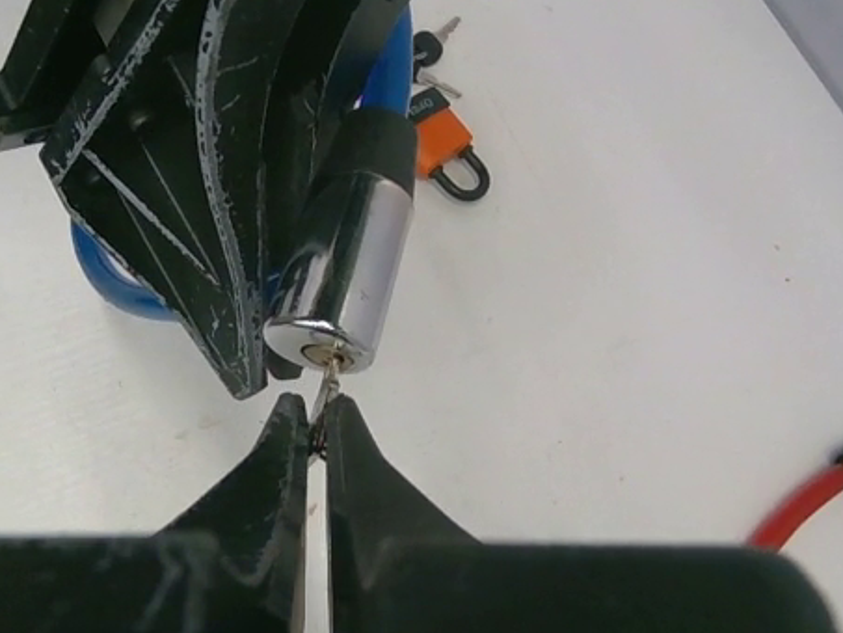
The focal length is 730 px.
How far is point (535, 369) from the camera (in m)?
0.407
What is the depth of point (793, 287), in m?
0.454
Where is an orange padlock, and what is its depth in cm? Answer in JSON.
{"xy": [445, 140], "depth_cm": 43.0}
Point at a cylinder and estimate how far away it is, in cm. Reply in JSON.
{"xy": [330, 308], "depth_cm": 15.0}
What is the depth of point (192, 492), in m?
0.356
